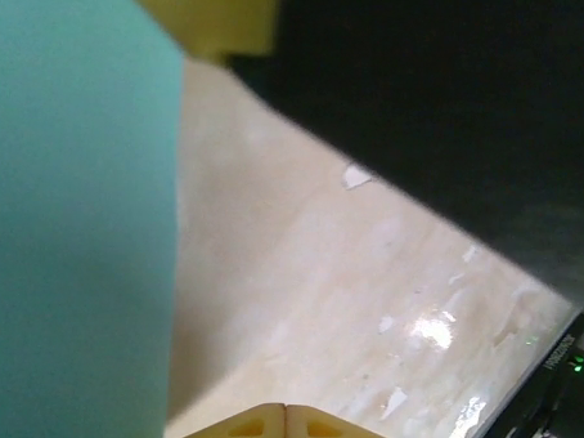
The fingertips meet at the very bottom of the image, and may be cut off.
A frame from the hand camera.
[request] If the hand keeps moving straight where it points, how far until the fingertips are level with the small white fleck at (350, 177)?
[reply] Approximately 34 mm.
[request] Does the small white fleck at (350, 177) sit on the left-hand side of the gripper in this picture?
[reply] No.
